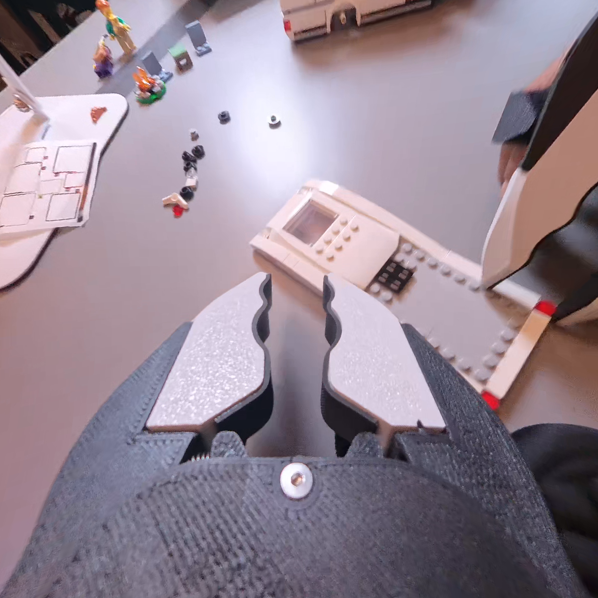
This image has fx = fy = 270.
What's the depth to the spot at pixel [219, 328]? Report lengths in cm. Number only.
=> 9.2
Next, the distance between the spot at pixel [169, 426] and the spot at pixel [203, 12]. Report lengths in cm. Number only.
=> 46.5
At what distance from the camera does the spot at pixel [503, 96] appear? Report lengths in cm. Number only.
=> 19.8
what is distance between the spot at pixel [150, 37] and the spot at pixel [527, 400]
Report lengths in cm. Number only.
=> 50.3
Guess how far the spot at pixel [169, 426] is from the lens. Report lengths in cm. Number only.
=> 6.3
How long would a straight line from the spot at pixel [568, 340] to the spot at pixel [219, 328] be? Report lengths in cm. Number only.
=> 16.7
